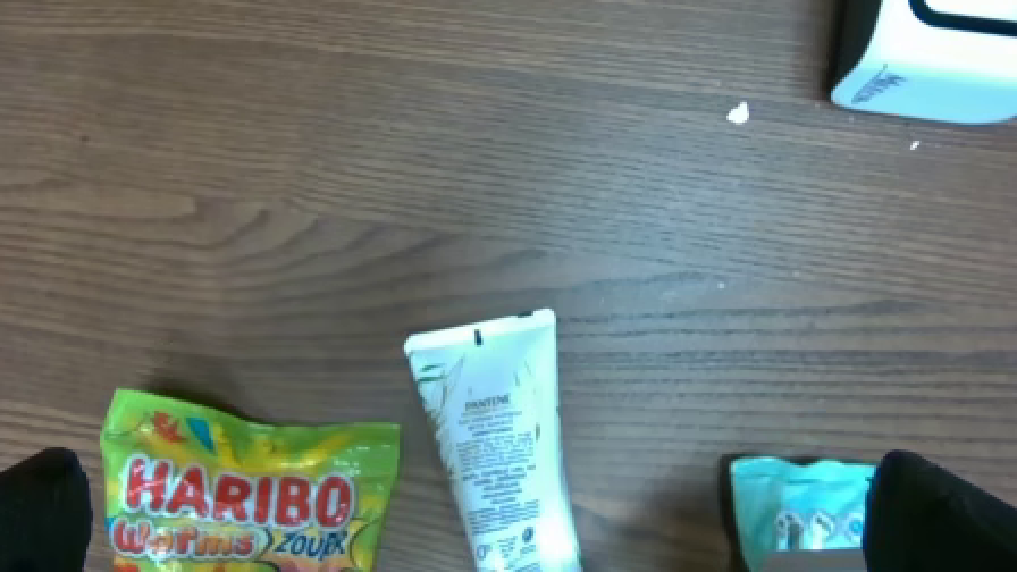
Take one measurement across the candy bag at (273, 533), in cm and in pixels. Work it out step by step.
Physical span ≈ 12.7 cm
Edges: (107, 512), (375, 547)
Apparent span = √((375 - 107)² + (547 - 512)²) = 270 px
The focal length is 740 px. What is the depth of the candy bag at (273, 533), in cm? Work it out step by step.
Distance = focal length × physical span / apparent span = 740 × 12.7 / 270 = 34.8 cm
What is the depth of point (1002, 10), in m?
0.313
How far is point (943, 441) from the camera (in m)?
0.364
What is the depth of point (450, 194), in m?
0.389
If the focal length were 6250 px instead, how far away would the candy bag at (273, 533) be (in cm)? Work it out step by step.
Distance = focal length × physical span / apparent span = 6250 × 12.7 / 270 = 294.0 cm
